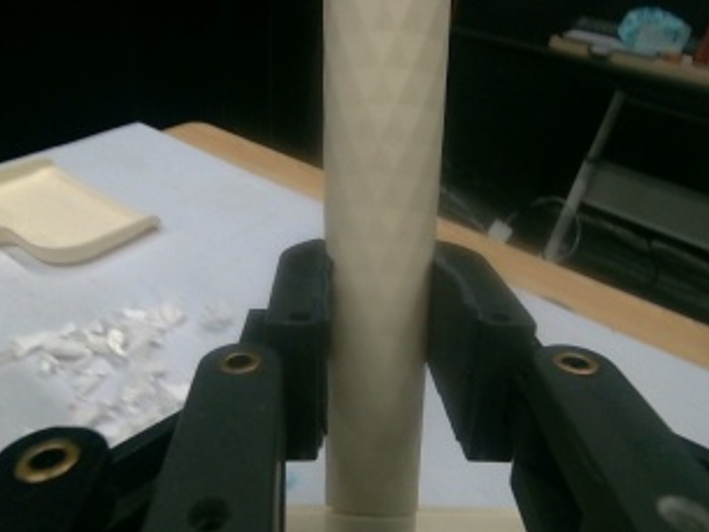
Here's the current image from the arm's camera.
| pixel of the scraps | x=94, y=340 |
| the surface at x=303, y=228 depth from viewpoint | 493 mm. |
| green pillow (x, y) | Not in the image. |
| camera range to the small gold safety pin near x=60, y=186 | Can't see any small gold safety pin. |
| depth to the surface at x=635, y=305 | 490 mm. |
